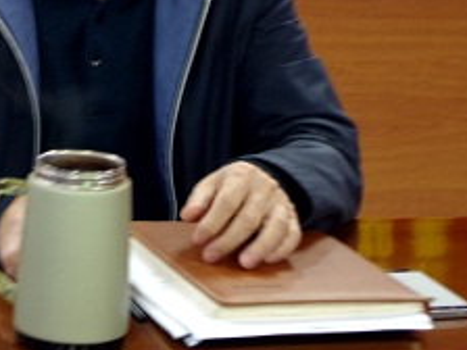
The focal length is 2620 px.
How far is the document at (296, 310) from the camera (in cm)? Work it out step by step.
Edge pixels: (130, 295), (423, 296)
Physical size ~ 25.4 cm
Size in pixels = sqrt((423 - 130)**2 + (296 - 295)**2) = 293 px
Depth = focal length * physical size / size in pixels = 2620 * 25.4 / 293 = 227.1 cm
